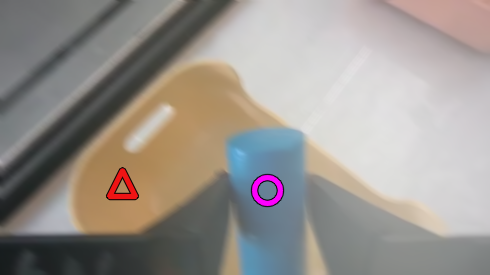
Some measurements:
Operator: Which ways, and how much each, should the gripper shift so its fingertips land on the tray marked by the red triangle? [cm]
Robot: left 7.4 cm, down 1.0 cm, forward 1.5 cm
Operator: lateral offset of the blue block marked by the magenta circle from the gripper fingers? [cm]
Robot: left 0.3 cm
